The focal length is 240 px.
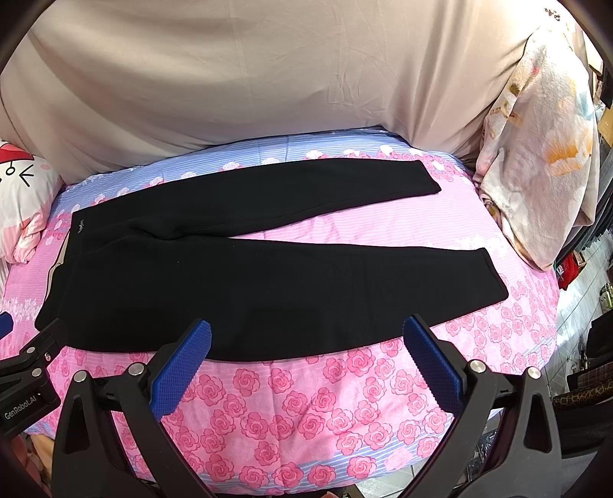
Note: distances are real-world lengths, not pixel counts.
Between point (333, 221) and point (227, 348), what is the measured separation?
0.259m

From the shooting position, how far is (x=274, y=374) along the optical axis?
0.253 meters

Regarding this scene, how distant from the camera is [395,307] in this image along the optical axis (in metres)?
0.304

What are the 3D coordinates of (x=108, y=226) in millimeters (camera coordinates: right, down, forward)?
(-376, -44, 334)

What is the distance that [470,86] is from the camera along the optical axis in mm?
350

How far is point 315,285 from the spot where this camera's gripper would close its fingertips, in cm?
19.3

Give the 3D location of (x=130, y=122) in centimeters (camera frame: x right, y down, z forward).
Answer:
(-38.8, -28.1, 35.9)

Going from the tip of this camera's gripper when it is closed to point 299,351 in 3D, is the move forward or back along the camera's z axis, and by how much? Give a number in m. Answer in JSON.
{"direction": "forward", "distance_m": 0.139}

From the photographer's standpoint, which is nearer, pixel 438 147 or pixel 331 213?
pixel 331 213

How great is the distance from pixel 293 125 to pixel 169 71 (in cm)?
29.8

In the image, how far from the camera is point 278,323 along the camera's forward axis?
0.287 meters

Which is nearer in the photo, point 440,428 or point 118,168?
point 440,428

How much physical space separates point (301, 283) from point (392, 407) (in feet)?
0.679

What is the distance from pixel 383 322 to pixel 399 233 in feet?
0.553

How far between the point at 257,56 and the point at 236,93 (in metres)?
0.083

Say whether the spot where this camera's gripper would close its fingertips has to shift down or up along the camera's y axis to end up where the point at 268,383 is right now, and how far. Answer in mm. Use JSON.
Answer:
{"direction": "down", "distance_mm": 122}

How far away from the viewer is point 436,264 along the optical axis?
0.345 m

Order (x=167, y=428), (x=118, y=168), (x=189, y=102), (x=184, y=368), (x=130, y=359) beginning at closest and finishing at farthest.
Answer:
(x=184, y=368)
(x=167, y=428)
(x=130, y=359)
(x=189, y=102)
(x=118, y=168)

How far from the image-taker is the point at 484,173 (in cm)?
47.0

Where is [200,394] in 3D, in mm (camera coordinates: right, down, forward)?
(-127, 177, 229)

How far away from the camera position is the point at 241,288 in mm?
312

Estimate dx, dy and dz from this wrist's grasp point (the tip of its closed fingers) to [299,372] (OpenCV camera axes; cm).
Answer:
(-0.8, 11.1, 12.7)

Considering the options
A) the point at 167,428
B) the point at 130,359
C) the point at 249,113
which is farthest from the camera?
the point at 249,113

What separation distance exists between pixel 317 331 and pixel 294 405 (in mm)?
98

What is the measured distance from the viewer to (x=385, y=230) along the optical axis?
392 millimetres

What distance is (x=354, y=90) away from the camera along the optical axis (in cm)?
39.7

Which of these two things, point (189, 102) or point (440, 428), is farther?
point (189, 102)
